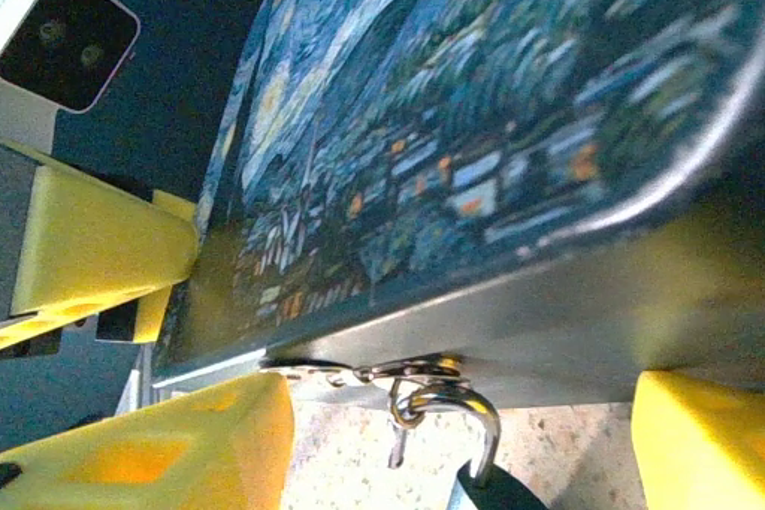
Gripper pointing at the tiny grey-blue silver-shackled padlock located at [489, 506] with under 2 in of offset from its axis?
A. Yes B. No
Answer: A.
